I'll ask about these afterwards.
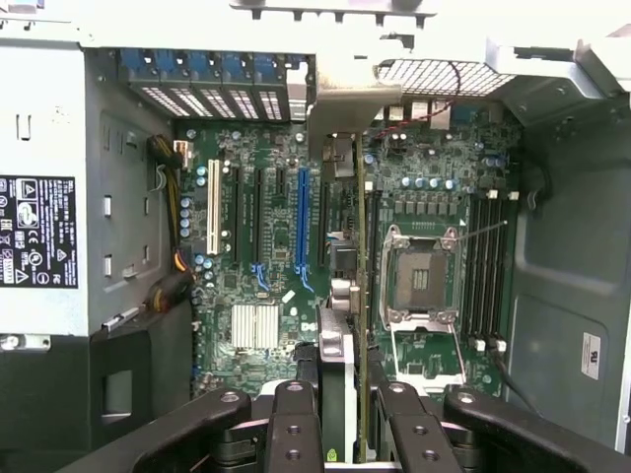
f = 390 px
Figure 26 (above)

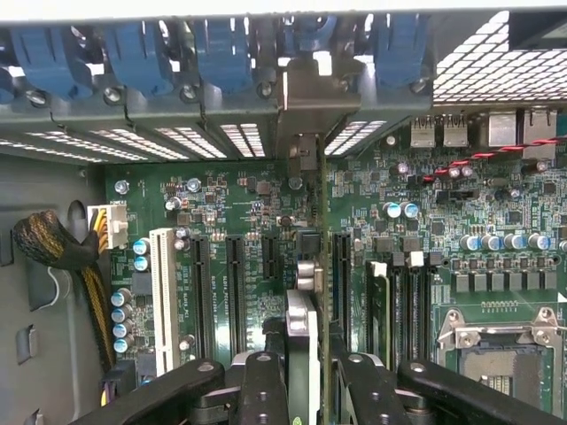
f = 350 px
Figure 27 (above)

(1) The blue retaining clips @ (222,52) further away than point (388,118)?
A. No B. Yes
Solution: A
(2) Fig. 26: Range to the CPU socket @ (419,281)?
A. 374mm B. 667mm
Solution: A
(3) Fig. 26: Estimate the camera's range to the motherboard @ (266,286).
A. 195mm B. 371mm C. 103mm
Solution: B
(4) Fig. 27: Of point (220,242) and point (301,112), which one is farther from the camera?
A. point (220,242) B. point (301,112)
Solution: A
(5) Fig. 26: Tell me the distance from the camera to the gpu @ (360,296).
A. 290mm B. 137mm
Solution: B
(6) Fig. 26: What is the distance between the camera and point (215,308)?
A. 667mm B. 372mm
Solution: B
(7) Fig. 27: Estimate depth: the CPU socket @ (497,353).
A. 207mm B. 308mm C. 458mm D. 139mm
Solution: A
